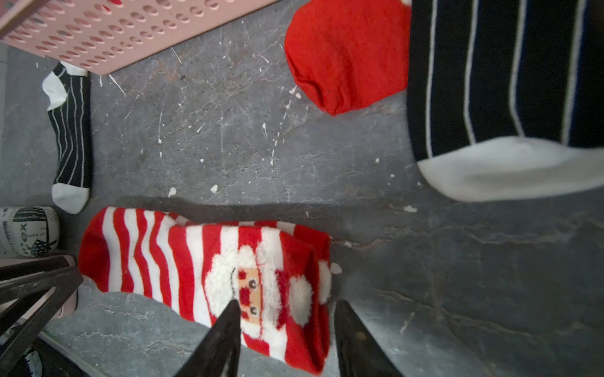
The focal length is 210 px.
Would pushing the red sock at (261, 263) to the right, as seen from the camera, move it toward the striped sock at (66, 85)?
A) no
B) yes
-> A)
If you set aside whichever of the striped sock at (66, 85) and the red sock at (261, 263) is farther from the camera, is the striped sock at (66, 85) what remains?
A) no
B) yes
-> A)
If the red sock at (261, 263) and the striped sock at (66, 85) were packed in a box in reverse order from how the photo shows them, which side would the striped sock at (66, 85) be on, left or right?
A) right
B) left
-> A)
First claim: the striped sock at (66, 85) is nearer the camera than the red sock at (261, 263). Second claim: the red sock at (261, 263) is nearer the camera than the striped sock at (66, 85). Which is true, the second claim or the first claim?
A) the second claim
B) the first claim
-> A)
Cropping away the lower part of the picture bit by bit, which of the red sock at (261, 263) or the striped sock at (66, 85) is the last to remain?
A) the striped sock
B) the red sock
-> A)
